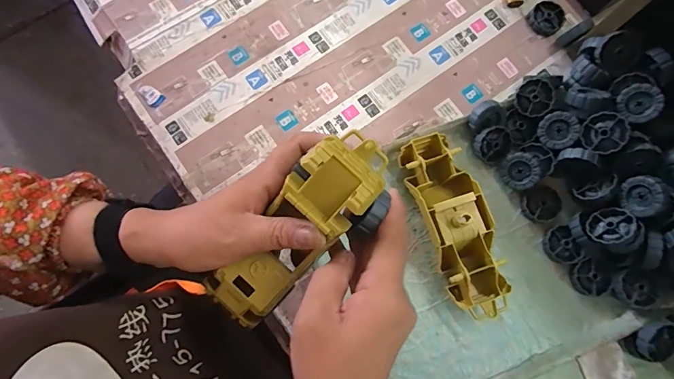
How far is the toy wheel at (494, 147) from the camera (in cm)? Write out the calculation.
Edges: (472, 144), (511, 143)
True size ≈ 4.1 cm
Apparent size = √((511 - 472)² + (144 - 143)²) = 39 px
Focal length ≈ 400 px
Depth = focal length · true size / apparent size = 400 · 4.1 / 39 = 42.1 cm
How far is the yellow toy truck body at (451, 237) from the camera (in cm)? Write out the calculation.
Edges: (420, 136), (494, 317)
True size ≈ 19.2 cm
Apparent size = √((494 - 420)² + (317 - 136)²) = 196 px
Depth = focal length · true size / apparent size = 400 · 19.2 / 196 = 39.2 cm
